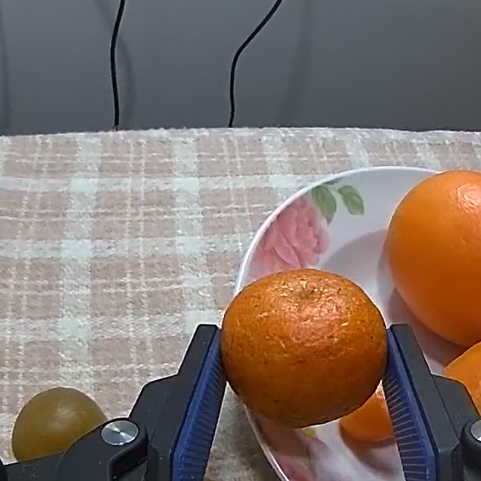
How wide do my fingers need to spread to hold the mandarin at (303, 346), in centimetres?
3.7
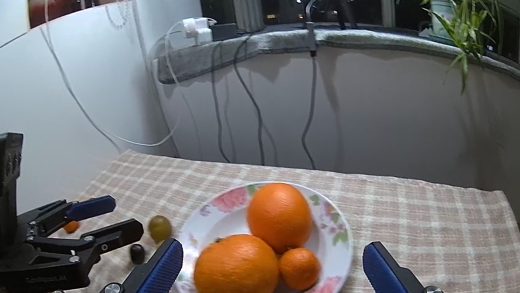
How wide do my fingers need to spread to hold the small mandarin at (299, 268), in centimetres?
3.4
